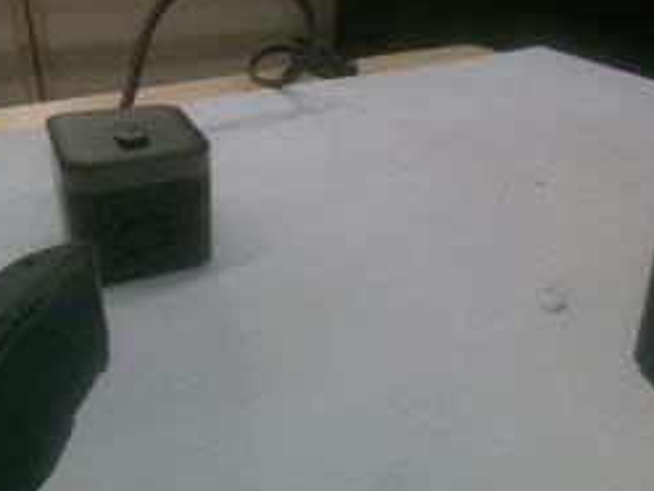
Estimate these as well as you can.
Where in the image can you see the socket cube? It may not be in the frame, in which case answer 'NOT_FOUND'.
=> (130, 191)
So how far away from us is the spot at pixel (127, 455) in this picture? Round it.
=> Its depth is about 17 cm.
